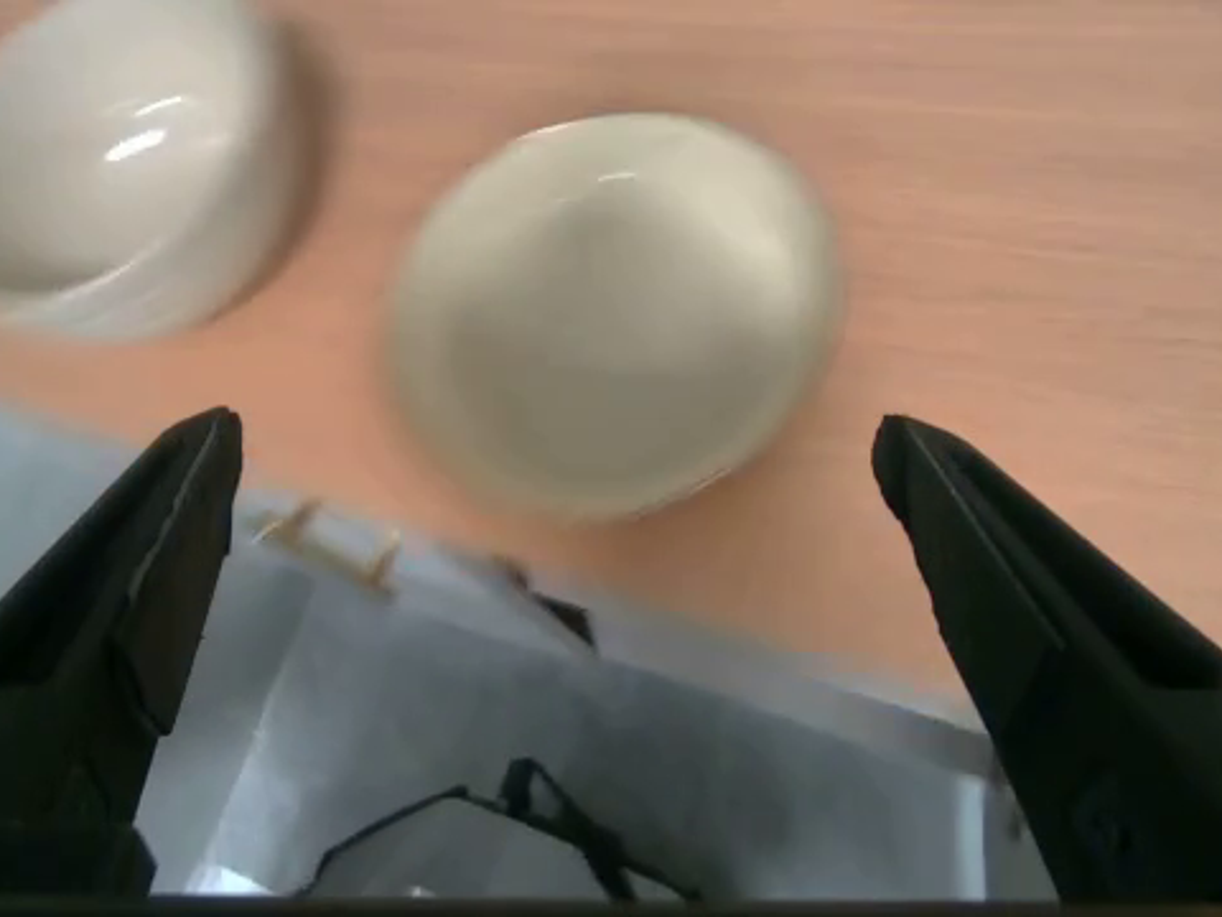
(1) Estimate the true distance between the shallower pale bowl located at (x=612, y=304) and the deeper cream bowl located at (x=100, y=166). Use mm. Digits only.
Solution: 249
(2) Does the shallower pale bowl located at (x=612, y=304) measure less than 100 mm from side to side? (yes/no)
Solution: no
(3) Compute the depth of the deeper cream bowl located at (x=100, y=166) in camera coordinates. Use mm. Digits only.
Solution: 380
